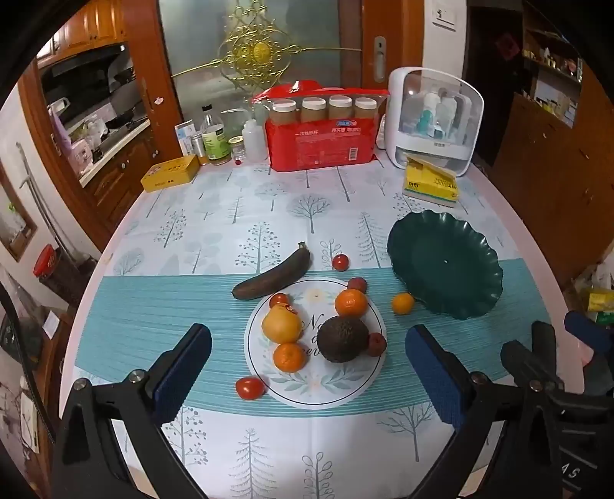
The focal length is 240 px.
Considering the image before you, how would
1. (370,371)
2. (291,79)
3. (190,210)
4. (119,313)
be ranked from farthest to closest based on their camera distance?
(291,79) → (190,210) → (119,313) → (370,371)

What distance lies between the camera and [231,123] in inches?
23.07

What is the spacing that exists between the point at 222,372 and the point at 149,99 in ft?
2.688

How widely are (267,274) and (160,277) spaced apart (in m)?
0.227

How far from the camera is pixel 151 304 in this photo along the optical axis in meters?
0.359

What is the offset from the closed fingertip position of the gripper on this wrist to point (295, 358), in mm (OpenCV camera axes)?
(-12, 85, 142)

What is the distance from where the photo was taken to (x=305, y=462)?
0.210 m

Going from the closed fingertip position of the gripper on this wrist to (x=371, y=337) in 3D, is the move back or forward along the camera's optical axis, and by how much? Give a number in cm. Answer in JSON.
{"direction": "forward", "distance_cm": 15.6}

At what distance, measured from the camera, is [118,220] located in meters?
1.170

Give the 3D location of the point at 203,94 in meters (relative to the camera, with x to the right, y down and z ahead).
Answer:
(-0.327, -0.531, 0.565)

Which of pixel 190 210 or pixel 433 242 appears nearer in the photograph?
pixel 433 242

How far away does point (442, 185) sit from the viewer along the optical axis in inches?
17.72

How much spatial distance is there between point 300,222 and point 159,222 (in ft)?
1.175

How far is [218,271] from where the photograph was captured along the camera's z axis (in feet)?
1.304

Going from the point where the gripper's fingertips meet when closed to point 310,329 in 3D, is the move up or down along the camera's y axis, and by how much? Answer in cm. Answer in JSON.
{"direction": "down", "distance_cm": 6.4}

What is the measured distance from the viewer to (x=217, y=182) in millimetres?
586

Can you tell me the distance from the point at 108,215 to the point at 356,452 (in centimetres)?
161.6

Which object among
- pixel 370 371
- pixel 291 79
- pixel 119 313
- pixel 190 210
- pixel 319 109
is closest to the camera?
pixel 370 371

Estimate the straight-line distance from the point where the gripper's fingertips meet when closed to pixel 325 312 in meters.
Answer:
0.217

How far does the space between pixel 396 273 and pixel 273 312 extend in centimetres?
19.2

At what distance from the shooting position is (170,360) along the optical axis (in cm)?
7.5

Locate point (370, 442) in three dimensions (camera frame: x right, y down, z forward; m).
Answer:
(0.081, 0.226, 0.220)

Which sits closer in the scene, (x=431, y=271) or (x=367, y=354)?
(x=367, y=354)

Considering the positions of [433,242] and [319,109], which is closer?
[433,242]

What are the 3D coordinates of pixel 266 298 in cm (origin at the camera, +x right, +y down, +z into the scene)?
(-6.1, 5.9, 36.1)

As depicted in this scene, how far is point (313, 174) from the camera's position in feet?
1.886

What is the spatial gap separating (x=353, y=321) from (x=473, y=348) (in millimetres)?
211
